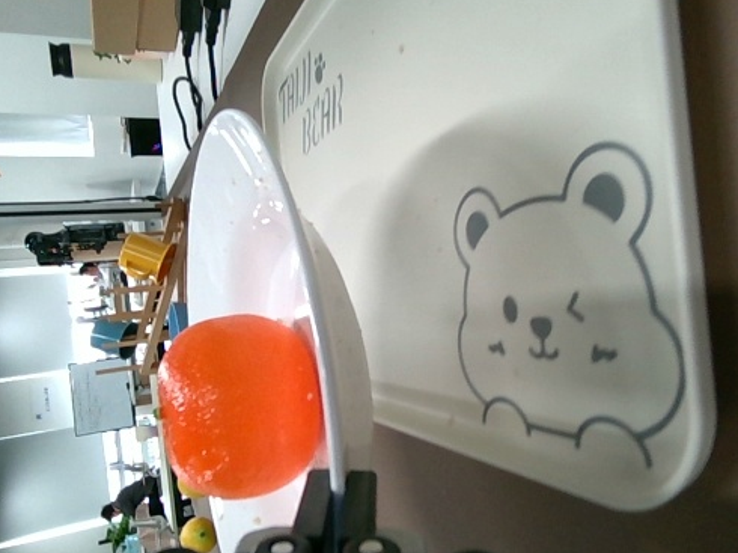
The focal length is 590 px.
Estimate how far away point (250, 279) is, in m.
0.278
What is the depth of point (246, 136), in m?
0.213
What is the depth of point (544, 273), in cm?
20.6
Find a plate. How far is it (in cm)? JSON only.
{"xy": [261, 261], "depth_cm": 26.7}
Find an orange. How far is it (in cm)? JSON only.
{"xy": [237, 374], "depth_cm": 21.5}
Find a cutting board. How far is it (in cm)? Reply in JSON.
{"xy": [475, 110], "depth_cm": 23.5}
